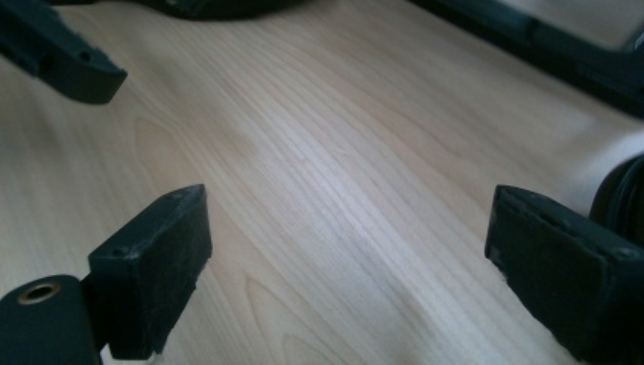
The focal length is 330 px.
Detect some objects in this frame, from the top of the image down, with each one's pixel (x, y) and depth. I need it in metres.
1. black plastic part: [614, 78]; 0.192 m
2. black plastic part: [618, 203]; 0.135 m
3. black plastic part: [143, 277]; 0.070 m
4. black plastic part: [582, 280]; 0.074 m
5. black plastic part: [46, 320]; 0.060 m

